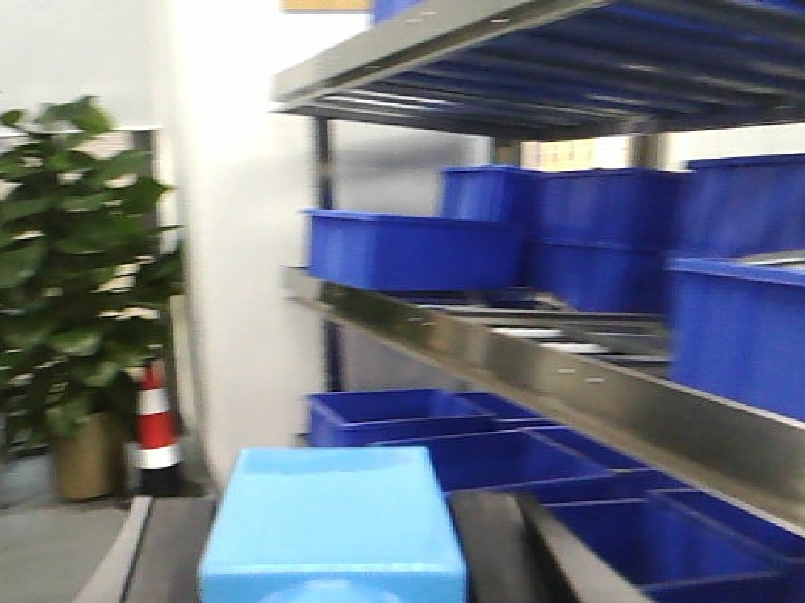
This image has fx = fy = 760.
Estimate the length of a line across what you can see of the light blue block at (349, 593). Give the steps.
Physical span ≈ 3.1 cm
Edge pixels: (199, 593), (468, 593)
Apparent span = 468 - 199 = 269 px
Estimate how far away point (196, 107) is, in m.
2.30
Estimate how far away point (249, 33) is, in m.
2.26
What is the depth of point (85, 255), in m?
2.71
